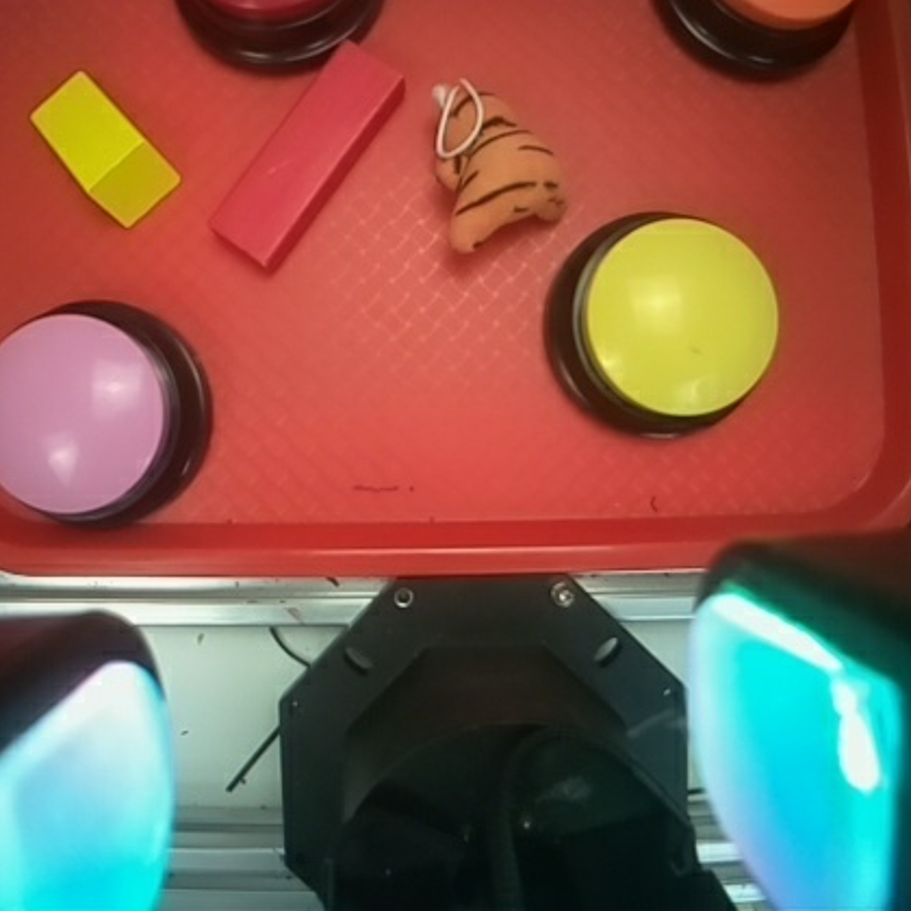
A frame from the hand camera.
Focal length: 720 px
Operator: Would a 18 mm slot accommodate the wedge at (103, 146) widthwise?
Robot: no
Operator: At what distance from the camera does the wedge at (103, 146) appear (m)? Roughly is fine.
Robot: 0.26
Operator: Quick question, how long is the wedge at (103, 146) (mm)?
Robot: 61
